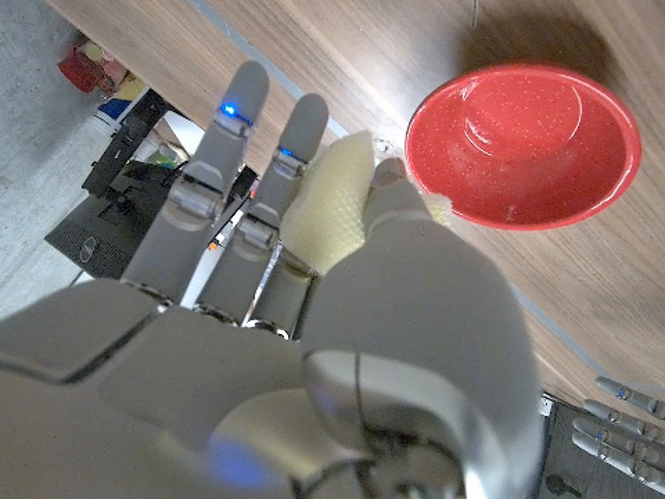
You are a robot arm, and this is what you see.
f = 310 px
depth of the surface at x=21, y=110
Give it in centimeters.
71.9

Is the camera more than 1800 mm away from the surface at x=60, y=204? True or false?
false

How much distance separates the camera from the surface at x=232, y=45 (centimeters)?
36.3

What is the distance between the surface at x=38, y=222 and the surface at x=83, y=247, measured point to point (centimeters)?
51.6

